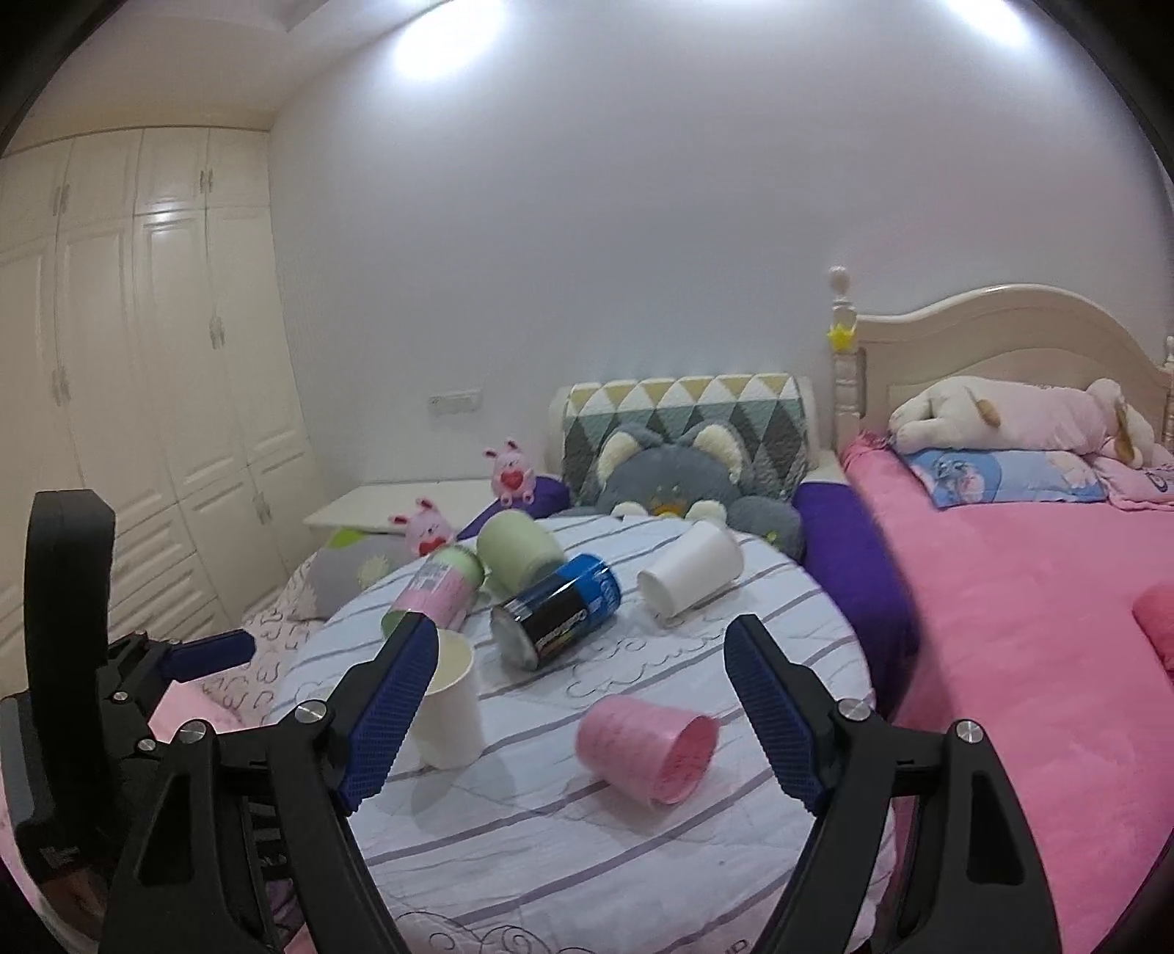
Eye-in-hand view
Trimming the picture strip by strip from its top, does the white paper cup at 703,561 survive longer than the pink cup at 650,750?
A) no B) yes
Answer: A
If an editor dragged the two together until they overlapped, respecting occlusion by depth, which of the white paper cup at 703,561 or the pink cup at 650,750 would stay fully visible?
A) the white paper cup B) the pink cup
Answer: B
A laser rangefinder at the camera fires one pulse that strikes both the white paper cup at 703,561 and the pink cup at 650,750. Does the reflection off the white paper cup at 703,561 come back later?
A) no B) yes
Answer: B
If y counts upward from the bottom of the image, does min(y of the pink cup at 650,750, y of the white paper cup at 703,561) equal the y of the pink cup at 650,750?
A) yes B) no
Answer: A
